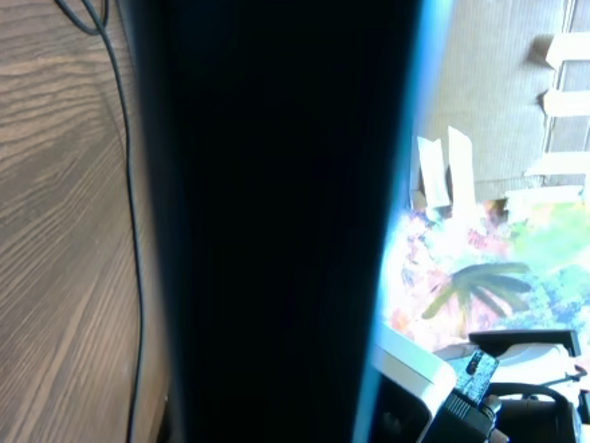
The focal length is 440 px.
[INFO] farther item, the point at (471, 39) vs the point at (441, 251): The point at (441, 251)
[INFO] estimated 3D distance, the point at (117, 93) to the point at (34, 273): 23.3 cm
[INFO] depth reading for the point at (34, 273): 25.2 cm
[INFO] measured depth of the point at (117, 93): 42.1 cm
